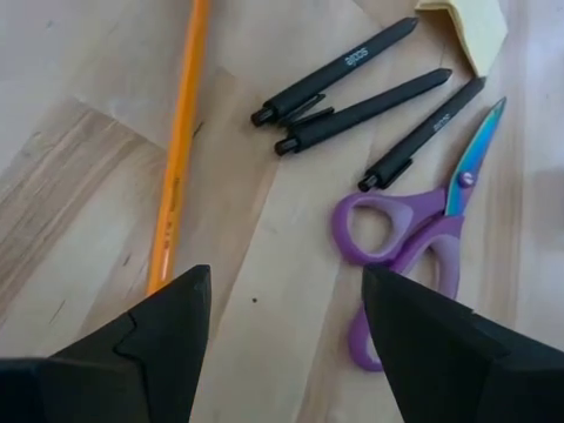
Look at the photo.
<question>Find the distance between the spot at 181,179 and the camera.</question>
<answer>Roughly 14.5 centimeters.</answer>
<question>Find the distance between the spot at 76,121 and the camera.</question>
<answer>Roughly 13.1 centimeters.</answer>
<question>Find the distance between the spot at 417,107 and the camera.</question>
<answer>Roughly 22.8 centimeters.</answer>
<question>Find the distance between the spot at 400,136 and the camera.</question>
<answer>Roughly 21.4 centimeters.</answer>
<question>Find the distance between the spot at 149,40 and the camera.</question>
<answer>Roughly 15.3 centimeters.</answer>
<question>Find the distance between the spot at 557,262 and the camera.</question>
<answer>Roughly 26.4 centimeters.</answer>
